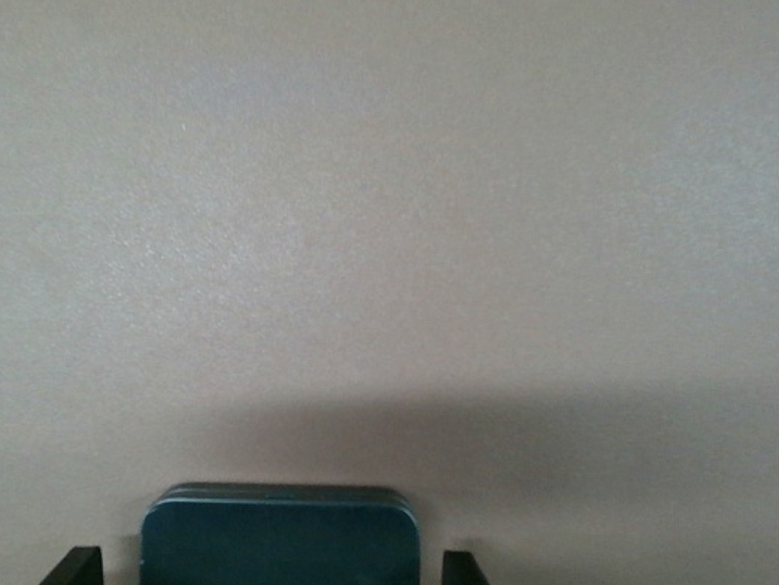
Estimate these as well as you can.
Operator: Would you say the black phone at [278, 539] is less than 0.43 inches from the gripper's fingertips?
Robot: no
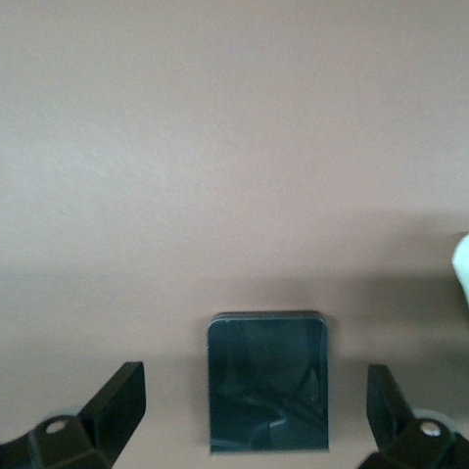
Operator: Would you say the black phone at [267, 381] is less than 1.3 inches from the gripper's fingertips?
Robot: no
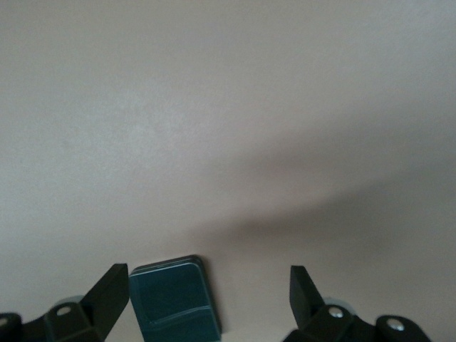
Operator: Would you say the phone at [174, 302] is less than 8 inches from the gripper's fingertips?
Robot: yes
